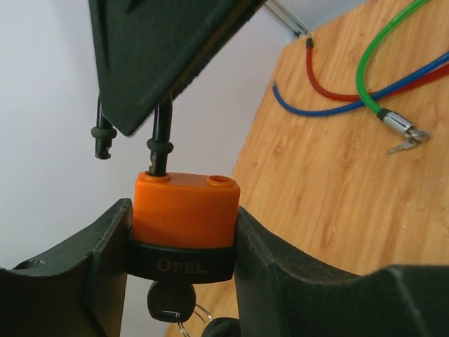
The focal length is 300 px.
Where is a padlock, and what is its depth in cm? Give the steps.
Location: (186, 203)
Opposite edges: (179, 282), (186, 173)
Span in the image = sqrt((186 - 179)**2 + (282 - 173)**2) = 109 px
Actual span ~ 4.4 cm
Depth = focal length * actual span / span in the image = 300 * 4.4 / 109 = 12.1 cm
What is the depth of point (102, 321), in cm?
9.3
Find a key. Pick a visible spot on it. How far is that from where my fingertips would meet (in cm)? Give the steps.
Where the fingertips would meet: at (187, 209), depth ~ 14.9 cm
Key: at (171, 296), depth ~ 13.0 cm
Ahead = object depth - fingertip depth = 13.0 - 14.9 = -1.9 cm
Right of the fingertips ~ -0.7 cm
Down from the fingertips ~ 3.5 cm
Distance = sqrt(ahead**2 + right**2 + down**2) = sqrt((-1.9)**2 + (-0.7)**2 + 3.5**2) = 4.0 cm
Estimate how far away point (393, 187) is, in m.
0.413
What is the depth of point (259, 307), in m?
0.095
